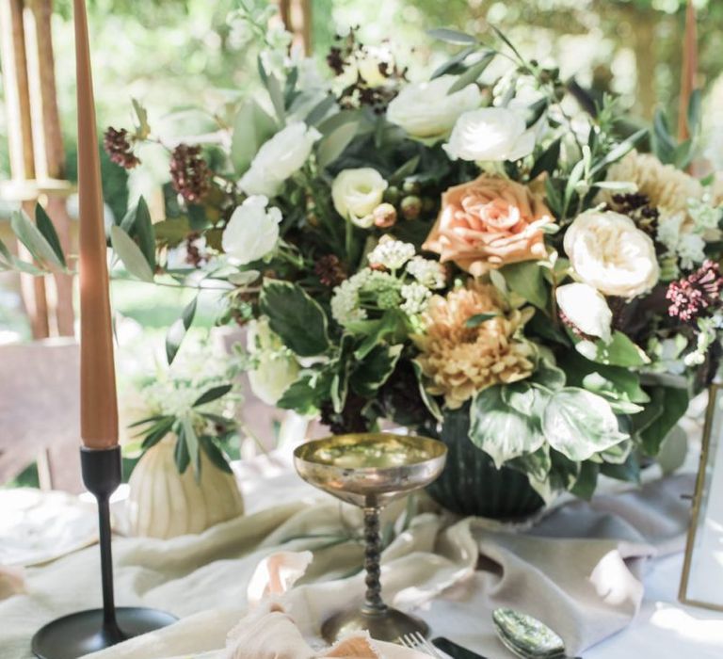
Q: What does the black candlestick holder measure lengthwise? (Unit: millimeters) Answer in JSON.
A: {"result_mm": 137}
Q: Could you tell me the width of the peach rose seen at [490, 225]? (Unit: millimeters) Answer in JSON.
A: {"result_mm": 92}
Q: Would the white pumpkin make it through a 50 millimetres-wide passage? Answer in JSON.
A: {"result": false}
